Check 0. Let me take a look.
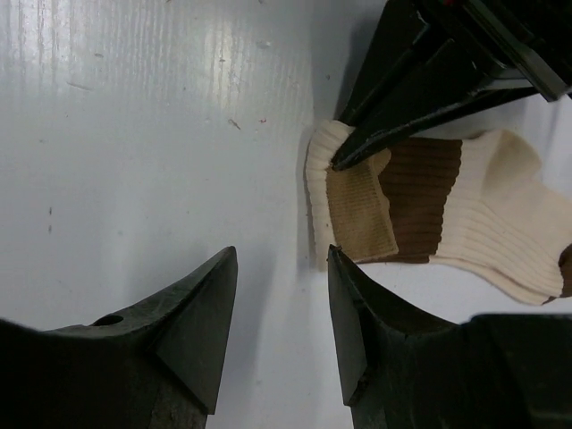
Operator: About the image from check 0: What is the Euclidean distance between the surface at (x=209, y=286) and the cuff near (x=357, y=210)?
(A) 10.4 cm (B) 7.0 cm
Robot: (A)
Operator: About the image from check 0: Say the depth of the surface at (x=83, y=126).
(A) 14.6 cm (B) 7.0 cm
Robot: (A)
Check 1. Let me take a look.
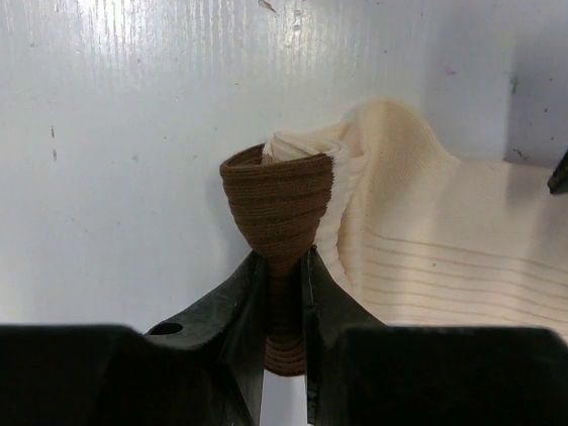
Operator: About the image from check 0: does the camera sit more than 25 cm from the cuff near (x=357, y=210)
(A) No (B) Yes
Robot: (A)
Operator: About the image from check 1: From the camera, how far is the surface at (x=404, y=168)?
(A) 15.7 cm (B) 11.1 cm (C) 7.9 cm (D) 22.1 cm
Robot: (A)
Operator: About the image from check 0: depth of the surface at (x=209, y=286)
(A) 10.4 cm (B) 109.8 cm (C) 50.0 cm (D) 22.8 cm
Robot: (A)
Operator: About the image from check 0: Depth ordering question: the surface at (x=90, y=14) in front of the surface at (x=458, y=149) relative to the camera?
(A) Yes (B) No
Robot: (A)
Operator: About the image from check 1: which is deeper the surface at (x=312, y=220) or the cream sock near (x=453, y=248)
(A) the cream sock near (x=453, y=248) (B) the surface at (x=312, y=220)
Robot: (A)
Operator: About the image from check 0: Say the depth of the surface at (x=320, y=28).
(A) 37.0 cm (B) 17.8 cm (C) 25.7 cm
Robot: (B)
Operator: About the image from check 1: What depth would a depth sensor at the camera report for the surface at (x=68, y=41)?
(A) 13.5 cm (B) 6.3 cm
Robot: (A)
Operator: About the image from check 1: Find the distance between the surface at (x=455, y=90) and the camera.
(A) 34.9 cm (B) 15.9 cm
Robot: (B)
